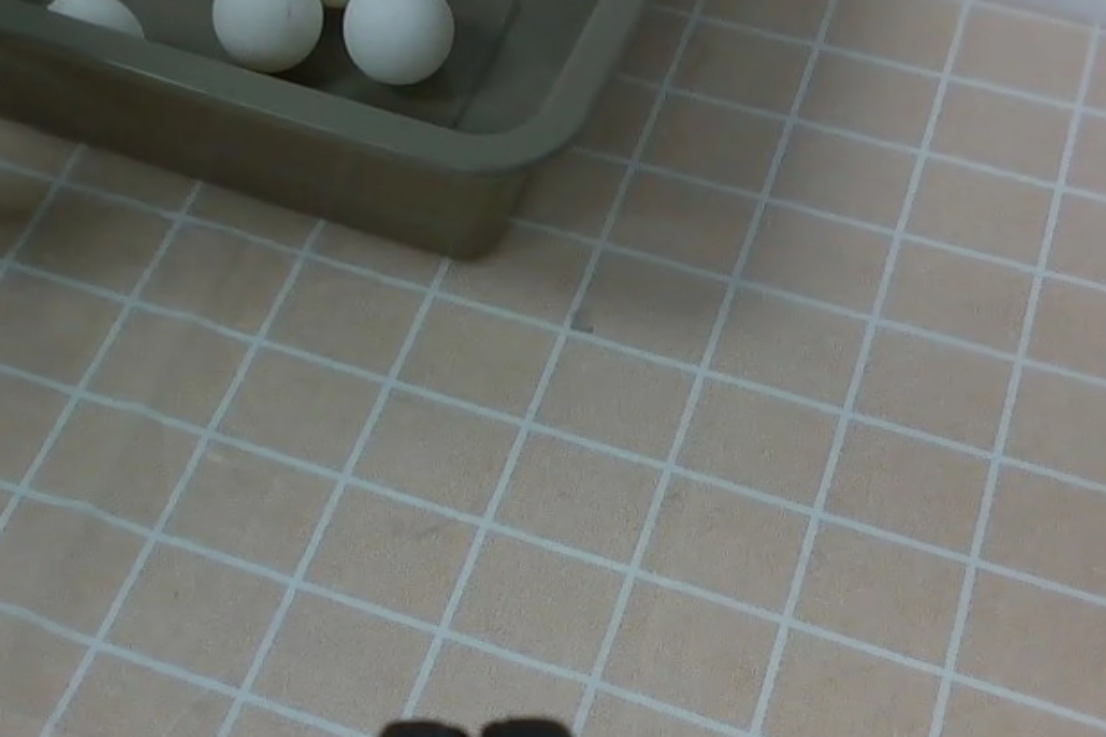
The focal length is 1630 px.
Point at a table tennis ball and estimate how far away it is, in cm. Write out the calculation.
Pixel: (268, 0)
Opposite edges: (213, 15), (322, 15)
Span in pixels = 322 − 213 = 109 px
Actual span ≈ 3.9 cm
Distance = focal length × actual span / span in pixels = 1630 × 3.9 / 109 = 58.3 cm
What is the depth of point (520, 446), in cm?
52.2
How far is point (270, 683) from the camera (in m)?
0.480
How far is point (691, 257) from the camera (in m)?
0.561
